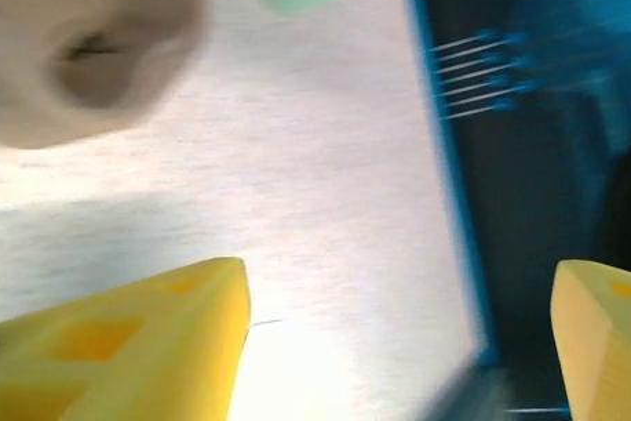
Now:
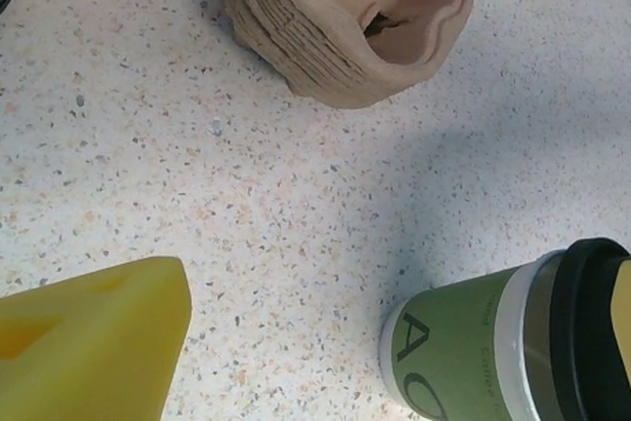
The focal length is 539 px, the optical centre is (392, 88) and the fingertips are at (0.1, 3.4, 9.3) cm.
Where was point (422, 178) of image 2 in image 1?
[128, 224]
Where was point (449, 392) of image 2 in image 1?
out of view
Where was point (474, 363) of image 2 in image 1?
out of view
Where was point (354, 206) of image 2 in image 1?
[28, 261]
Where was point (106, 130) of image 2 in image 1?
out of view
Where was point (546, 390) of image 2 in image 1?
out of view
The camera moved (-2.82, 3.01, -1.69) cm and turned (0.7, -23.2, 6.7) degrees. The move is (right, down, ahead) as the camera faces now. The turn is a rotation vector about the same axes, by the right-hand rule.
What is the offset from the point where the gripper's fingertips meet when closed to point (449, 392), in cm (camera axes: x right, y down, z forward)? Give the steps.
In image 1: out of view, so can't triangulate
Depth by eye ≈ 23.9 cm
Right of the camera = (x − centre x) × depth ÷ focal length = (449 − 392) × 23.9 ÷ 539 = 2.5 cm
Down from the camera = (y − centre y) × depth ÷ focal length = (392 − 88) × 23.9 ÷ 539 = 13.5 cm
From the fingertips = (right, down, depth) − fingertips = (2.5, 13.5, 23.9) − (0.1, 3.4, 9.3) = (2.4, 10.1, 14.6) cm
If I closed now, would that point be between the fingertips? no
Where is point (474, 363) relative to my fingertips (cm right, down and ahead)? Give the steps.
In image 1: out of view, so can't triangulate
Depth by eye ≈ 22.5 cm
Right of the camera = (x − centre x) × depth ÷ focal length = (474 − 392) × 22.5 ÷ 539 = 3.4 cm
Down from the camera = (y − centre y) × depth ÷ focal length = (363 − 88) × 22.5 ÷ 539 = 11.5 cm
From the fingertips = (right, down, depth) − fingertips = (3.4, 11.5, 22.5) − (0.1, 3.4, 9.3) = (3.3, 8.1, 13.2) cm
If I closed now, would that point be between the fingertips? no
